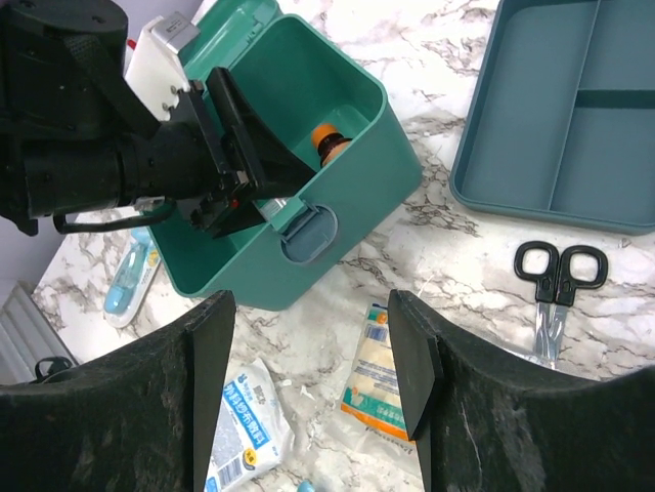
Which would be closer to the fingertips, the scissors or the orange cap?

scissors

